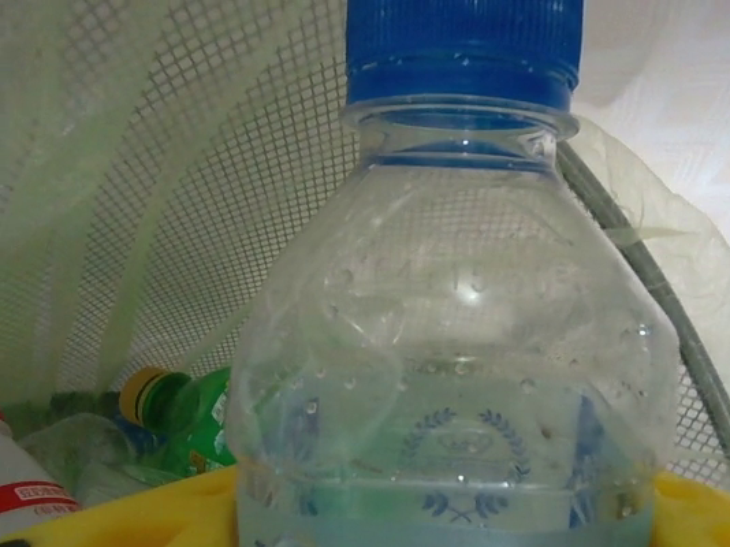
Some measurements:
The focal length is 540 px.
**Question:** If you number the objects in this photo along a horizontal line so that the blue cap at [505, 48] gets a smaller number than the green bottle at [179, 406], do you start counting from the left or right?
**Answer:** right

**Question:** If I poke the right side of the green bottle at [179, 406], as seen in the image, does it move closer to the blue cap at [505, 48]?
**Answer:** no

**Question:** Sorting items by how far they are from the camera, farthest first, does the green bottle at [179, 406] come after the blue cap at [505, 48]?
**Answer:** no

